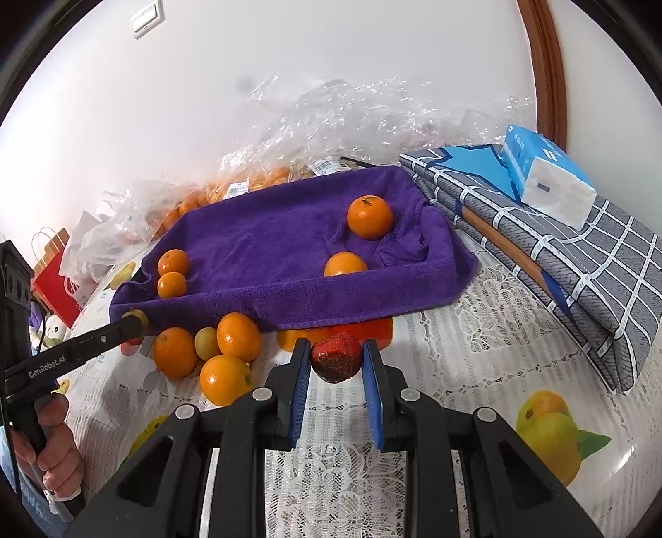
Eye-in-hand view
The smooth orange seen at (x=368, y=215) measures 4.2 cm across.
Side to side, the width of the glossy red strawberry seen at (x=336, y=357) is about 2.2 cm.
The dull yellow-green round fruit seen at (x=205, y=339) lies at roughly 16.3 cm from the camera.
